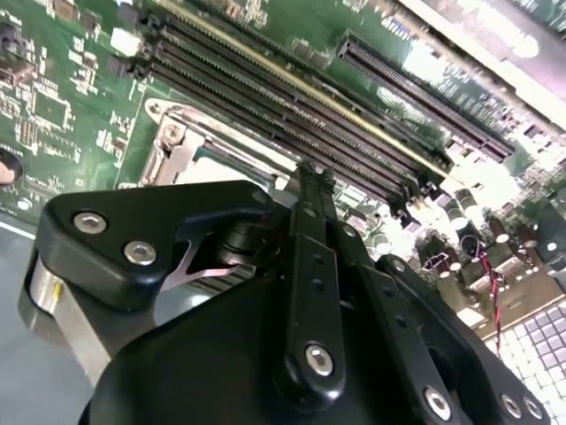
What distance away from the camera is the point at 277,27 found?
0.138 meters

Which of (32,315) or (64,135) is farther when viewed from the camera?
(64,135)

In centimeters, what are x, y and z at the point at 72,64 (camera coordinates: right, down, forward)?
(-9.3, -6.5, 15.4)

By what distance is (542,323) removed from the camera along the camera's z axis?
0.171m

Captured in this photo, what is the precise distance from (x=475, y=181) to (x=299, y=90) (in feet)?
0.324

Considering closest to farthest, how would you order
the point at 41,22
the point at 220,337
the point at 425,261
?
the point at 220,337 → the point at 41,22 → the point at 425,261

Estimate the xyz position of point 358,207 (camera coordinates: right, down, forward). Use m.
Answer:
(0.041, -0.002, 0.189)

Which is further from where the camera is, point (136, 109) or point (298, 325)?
point (136, 109)

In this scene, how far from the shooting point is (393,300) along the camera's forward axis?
88mm

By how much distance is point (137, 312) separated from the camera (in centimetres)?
7.2

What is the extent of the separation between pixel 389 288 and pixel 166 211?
6.1 cm

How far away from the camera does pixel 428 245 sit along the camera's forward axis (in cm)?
20.0

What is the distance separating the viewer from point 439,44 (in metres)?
0.073

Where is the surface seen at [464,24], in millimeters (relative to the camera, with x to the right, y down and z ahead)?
(38, -38, 71)

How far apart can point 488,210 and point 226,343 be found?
169 millimetres

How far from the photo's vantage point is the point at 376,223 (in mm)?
195

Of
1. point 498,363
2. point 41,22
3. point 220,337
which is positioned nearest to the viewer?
point 220,337

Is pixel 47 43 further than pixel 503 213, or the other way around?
pixel 503 213

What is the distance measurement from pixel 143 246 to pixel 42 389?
32.0 centimetres

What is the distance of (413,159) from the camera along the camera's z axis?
16.5cm

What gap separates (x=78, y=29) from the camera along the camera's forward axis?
0.474 ft

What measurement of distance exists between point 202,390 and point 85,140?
0.163m

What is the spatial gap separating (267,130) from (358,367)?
11.5 centimetres
